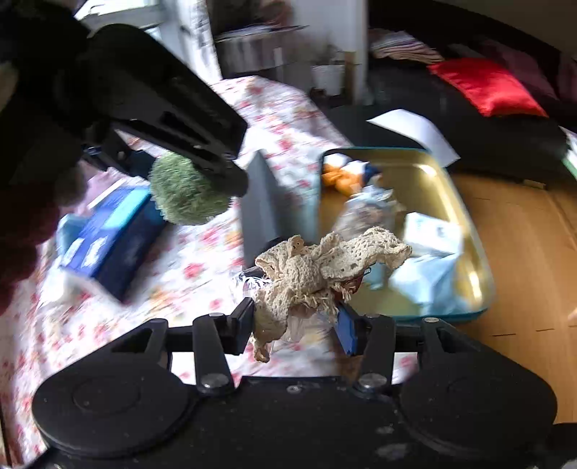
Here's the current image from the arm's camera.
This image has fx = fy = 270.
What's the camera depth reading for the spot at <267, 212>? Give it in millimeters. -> 259 mm
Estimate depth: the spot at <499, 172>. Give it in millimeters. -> 901 mm
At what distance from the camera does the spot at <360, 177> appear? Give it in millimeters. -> 348 mm
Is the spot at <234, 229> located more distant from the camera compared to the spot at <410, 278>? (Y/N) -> Y
